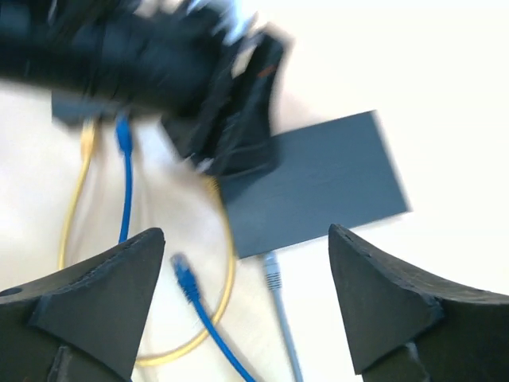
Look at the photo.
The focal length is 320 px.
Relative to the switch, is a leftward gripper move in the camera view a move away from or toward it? away from
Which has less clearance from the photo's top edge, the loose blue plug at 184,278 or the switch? the switch
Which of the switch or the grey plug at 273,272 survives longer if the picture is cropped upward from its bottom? the switch
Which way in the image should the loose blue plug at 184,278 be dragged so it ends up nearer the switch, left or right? right
